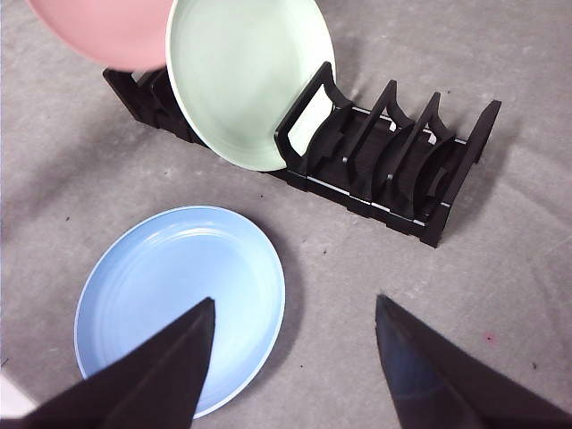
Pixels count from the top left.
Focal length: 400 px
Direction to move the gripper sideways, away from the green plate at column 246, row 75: right.
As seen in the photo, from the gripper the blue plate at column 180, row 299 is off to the left.
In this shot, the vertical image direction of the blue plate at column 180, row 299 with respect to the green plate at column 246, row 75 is down.
